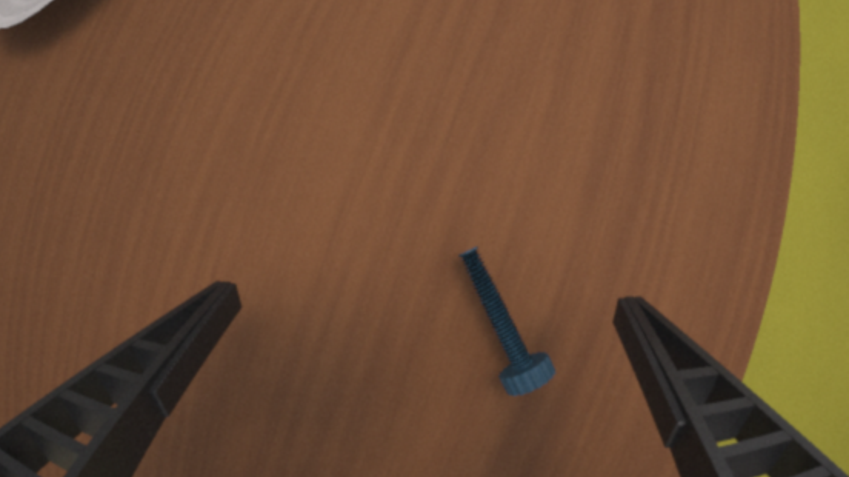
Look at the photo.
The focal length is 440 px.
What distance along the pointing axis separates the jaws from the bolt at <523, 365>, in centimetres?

~1.4 centimetres

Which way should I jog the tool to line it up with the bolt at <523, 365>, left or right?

right

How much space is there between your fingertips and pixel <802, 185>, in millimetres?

~141 millimetres

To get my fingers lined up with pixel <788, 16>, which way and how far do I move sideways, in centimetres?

14.0 centimetres to the right

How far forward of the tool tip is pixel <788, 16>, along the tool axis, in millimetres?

~82 millimetres

